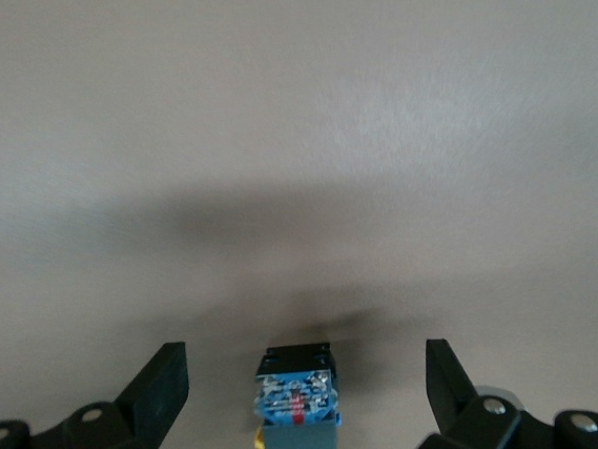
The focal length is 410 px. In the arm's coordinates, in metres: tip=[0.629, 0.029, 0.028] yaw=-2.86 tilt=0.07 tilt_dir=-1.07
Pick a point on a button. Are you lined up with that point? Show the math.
Button: pixel (296, 390)
Where the gripper would land: (312, 316)
Gap right in the image ≈ -0.006 m
Gap up in the image ≈ -0.023 m
Image right, in the arm's axes = (cos(yaw), sin(yaw)) = (cos(-2.86), sin(-2.86)) = (-0.961, -0.278)
Image up, in the arm's axes = (-sin(yaw), cos(yaw)) = (0.278, -0.961)
Move = gap right · image right + gap up · image up = -0.006 · (-0.961, -0.278) + (-0.023) · (0.278, -0.961) = (-0.001, 0.024) m
Target = tip + move = (0.629, 0.029) + (-0.001, 0.024) = (0.628, 0.053) m
Distance to move = √((-0.001)² + 0.024²) = 0.024 m
Lined up (within 0.02 m)? 0.024 ≥ 0.02, so no
